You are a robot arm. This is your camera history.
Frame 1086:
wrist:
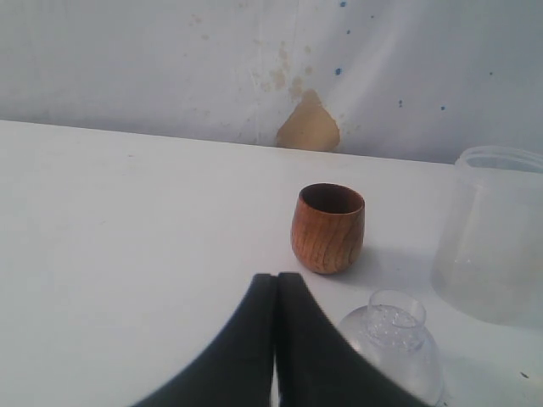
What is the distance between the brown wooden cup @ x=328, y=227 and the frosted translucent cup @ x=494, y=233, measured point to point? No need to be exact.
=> 14 centimeters
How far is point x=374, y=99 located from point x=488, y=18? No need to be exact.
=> 21 centimeters
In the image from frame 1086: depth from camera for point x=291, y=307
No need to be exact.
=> 9 centimeters
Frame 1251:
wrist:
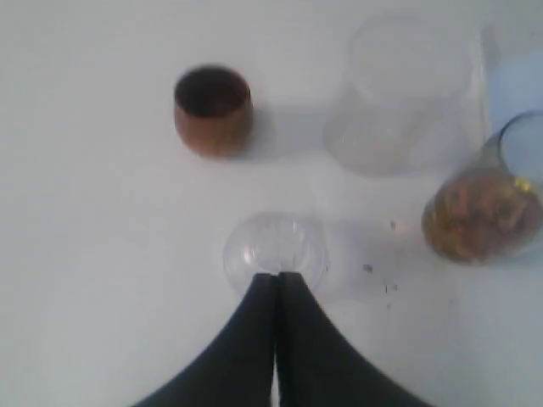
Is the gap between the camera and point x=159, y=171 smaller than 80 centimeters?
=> Yes
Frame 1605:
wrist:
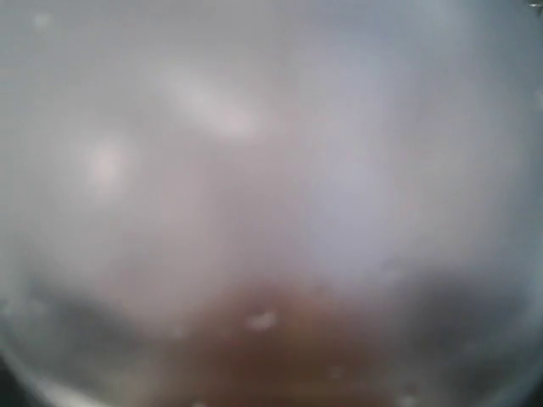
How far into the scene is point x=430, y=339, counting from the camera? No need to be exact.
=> 4 centimeters
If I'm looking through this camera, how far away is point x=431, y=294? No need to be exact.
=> 4 centimeters
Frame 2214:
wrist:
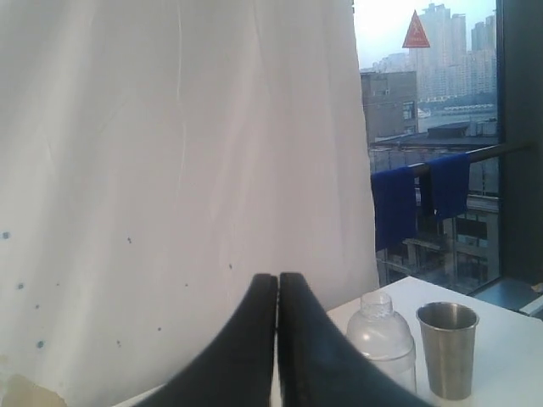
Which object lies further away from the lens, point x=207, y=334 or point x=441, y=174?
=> Point x=441, y=174
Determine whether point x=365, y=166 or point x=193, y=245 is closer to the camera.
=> Point x=193, y=245
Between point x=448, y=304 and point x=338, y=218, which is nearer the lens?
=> Point x=448, y=304
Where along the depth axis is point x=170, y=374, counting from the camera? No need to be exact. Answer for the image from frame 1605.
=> 4 centimeters
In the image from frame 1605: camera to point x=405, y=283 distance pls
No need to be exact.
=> 4 centimeters
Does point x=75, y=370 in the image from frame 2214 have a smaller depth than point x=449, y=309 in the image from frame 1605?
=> No
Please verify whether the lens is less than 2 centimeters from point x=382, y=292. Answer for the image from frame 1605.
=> No
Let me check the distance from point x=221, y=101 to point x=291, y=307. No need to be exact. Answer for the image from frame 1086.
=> 69 centimeters
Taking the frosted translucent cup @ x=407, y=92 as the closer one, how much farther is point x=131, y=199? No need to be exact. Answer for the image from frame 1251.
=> 8 centimeters
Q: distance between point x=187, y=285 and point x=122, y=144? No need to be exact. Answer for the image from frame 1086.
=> 39 centimeters
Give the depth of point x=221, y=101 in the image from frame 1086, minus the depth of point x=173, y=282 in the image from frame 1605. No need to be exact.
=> 71 centimeters
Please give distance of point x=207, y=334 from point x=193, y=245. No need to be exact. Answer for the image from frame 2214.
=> 19 centimeters
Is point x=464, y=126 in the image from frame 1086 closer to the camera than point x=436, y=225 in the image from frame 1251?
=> No
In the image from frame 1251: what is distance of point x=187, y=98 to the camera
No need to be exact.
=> 36 centimeters
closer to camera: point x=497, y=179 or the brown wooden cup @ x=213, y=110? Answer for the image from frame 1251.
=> Point x=497, y=179
